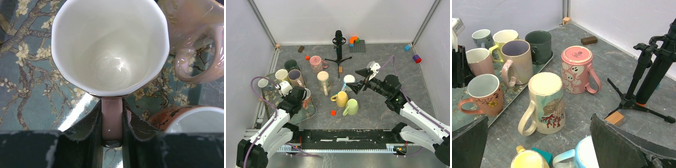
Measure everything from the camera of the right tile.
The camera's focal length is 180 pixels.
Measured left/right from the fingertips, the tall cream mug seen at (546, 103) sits 13 millimetres to the right.
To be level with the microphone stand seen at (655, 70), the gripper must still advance 230 millimetres.
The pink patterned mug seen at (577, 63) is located 342 millimetres from the end effector's fingertips.
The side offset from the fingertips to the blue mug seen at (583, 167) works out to 77 millimetres to the right.
